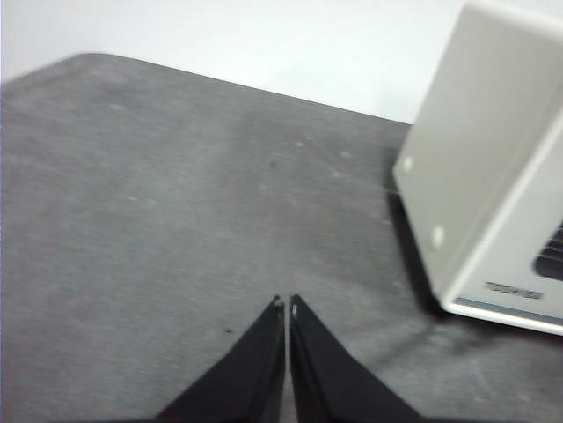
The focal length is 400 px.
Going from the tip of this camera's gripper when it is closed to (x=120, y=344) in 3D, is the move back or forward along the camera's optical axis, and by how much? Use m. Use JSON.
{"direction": "forward", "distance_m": 0.113}

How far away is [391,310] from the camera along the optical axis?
1.003 ft

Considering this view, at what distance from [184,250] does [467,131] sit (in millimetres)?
230

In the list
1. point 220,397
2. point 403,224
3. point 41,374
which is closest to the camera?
point 220,397

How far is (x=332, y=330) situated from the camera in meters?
0.278

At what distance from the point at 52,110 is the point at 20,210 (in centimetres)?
20.2

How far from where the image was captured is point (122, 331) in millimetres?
243

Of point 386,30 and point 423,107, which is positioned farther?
point 386,30

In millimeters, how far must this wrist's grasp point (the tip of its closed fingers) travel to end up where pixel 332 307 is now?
181

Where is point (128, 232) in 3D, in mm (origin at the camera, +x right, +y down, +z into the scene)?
(-127, 16, 319)

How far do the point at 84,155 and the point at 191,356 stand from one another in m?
0.258

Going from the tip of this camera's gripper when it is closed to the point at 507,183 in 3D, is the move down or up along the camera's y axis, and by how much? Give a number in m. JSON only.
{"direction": "up", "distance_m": 0.046}

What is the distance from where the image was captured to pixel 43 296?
252 millimetres

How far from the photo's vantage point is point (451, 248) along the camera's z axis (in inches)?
11.02

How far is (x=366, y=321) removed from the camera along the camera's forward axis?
29.2 centimetres

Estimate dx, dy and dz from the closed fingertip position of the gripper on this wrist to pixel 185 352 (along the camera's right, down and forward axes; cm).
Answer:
(-6.3, 5.4, 11.7)

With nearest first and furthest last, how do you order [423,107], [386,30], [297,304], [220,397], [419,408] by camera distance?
[220,397], [297,304], [419,408], [423,107], [386,30]

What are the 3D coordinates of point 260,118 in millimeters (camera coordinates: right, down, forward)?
(-40, -137, 586)

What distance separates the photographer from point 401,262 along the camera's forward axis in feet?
1.184

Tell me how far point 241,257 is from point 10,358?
0.160 m

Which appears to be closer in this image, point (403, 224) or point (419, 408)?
point (419, 408)

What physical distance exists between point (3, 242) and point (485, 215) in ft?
1.064

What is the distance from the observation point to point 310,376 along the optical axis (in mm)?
78

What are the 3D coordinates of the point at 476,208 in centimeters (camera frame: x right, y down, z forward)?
(12.2, -0.2, 25.9)

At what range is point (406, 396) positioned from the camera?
0.810 feet

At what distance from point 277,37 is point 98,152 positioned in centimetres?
37.3

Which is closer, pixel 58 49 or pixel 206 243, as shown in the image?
pixel 206 243
